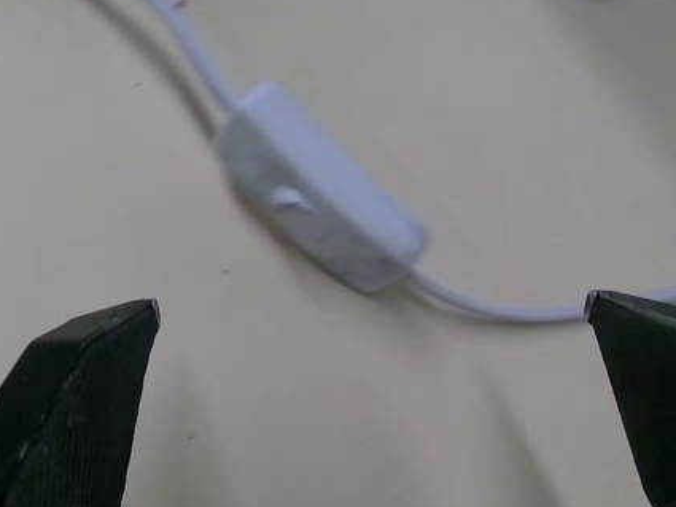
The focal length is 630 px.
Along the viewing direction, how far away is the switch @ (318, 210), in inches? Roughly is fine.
~6 inches

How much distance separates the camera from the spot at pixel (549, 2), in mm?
~245 millimetres

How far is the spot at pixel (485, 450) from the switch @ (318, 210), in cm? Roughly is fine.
~7 centimetres

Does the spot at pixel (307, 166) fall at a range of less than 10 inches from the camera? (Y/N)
Y

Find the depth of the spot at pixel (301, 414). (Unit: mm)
~143 millimetres

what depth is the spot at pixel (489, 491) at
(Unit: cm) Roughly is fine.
~14 centimetres

